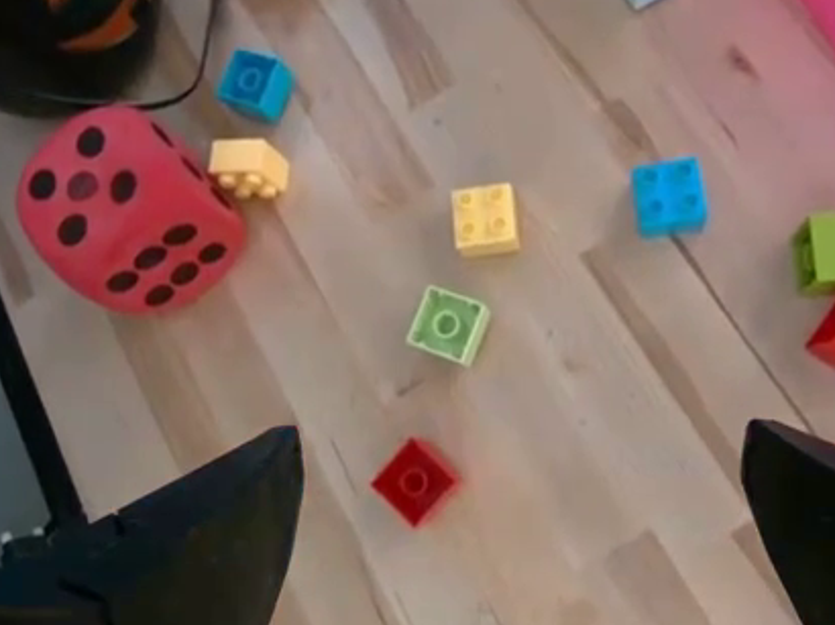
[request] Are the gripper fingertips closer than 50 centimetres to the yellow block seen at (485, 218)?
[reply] Yes.
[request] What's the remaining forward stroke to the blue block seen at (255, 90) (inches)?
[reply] Approx. 12.5 inches.
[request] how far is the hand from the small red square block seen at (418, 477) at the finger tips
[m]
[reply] Approx. 0.227 metres.
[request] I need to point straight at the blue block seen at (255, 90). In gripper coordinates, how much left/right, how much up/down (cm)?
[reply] 14.0 centimetres left / 6.0 centimetres up.
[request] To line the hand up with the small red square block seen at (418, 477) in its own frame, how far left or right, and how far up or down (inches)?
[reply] 1.5 inches left / 4.7 inches down.
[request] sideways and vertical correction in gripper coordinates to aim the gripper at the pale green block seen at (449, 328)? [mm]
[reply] 25 millimetres left / 56 millimetres down.
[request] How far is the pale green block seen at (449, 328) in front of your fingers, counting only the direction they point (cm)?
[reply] Approx. 22.6 centimetres.
